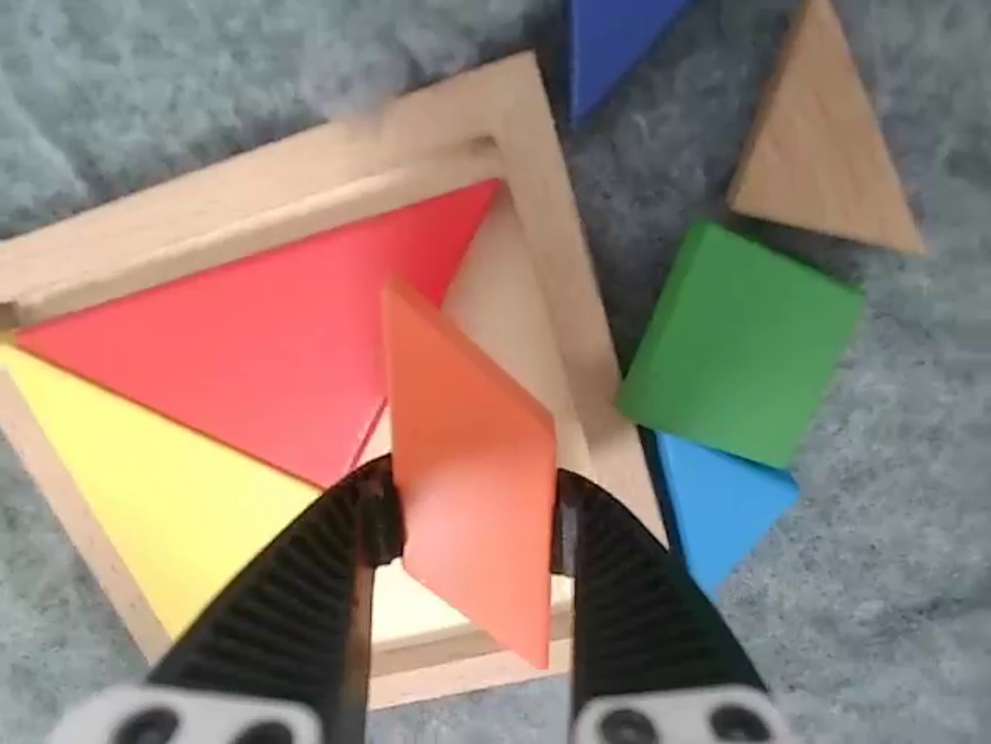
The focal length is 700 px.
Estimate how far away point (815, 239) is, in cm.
12.9
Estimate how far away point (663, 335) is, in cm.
12.7
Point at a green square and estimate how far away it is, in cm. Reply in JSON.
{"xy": [744, 341], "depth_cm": 12.8}
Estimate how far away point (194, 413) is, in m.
0.145
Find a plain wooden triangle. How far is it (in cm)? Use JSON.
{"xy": [815, 157], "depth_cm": 11.7}
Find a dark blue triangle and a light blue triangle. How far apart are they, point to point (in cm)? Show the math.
Dark blue triangle: pixel (621, 41), depth ~ 11.0 cm
Light blue triangle: pixel (720, 502), depth ~ 14.4 cm
Gap across the image ~ 8.3 cm
Depth gap = 14.4 - 11.0 = 3.4 cm
Straight-line distance = sqrt(gap across the image**2 + depth gap**2) = sqrt(8.3**2 + 3.4**2) = 9.0 cm
